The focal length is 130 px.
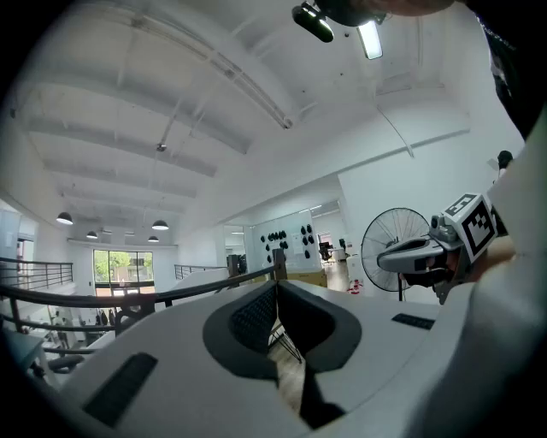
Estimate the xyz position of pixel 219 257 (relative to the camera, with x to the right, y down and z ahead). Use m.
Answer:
(-1.666, 1.212, 3.632)

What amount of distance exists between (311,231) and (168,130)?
13.161 ft

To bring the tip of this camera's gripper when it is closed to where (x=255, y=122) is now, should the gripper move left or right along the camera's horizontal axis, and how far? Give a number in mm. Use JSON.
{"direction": "left", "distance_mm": 373}

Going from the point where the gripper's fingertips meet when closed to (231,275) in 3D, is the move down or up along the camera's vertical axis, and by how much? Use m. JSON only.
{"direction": "down", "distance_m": 1.286}

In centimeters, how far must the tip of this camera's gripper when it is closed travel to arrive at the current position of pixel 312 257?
380.4

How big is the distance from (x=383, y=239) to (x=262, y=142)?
266.6 cm

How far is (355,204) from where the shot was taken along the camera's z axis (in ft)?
4.86

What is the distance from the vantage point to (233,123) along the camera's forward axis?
7.007 ft

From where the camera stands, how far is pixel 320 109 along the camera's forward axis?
178.2 centimetres

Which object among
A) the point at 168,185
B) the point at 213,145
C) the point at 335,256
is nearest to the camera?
the point at 213,145

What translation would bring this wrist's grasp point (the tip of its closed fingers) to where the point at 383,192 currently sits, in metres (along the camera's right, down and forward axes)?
(1.314, -0.357, 1.172)

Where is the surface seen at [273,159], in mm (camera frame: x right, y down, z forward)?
(-26, -1083, 2272)

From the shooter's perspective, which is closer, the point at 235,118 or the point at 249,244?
the point at 235,118

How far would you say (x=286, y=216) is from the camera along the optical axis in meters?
4.23

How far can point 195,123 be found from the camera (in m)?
1.80

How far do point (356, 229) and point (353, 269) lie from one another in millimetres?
1240

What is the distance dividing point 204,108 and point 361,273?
412.5 cm

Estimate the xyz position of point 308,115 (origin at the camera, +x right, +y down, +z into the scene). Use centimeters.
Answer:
(60.1, -184.0, 191.2)

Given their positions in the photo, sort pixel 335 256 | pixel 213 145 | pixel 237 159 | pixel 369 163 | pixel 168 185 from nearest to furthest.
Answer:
pixel 369 163 → pixel 213 145 → pixel 237 159 → pixel 168 185 → pixel 335 256

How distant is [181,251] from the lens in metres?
5.32

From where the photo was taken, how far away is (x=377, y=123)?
1.26 meters

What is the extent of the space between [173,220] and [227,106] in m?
5.64

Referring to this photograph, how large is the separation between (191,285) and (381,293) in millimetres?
3062

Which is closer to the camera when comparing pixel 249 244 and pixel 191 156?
pixel 191 156

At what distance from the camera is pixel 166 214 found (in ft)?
15.46

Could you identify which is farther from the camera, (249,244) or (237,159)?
(249,244)

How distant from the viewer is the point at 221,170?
334.8 cm
